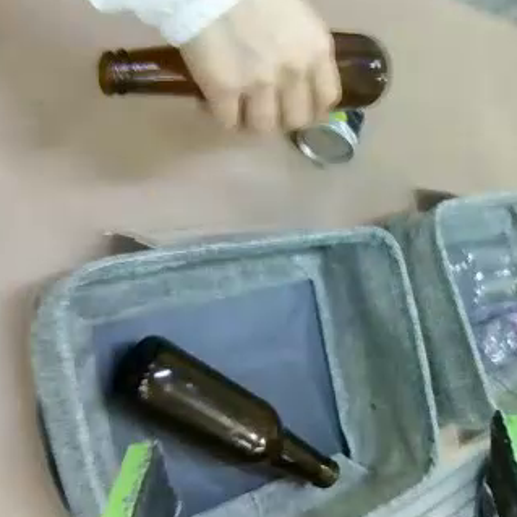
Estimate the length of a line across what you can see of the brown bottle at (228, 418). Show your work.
Physical size ≈ 4.8 cm
Edge pixels: (211, 448), (246, 390)
Size in pixels = √((246 - 211)² + (448 - 390)²) = 68 px
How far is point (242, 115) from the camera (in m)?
0.354
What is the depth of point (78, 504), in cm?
32.7
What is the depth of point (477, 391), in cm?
51.1
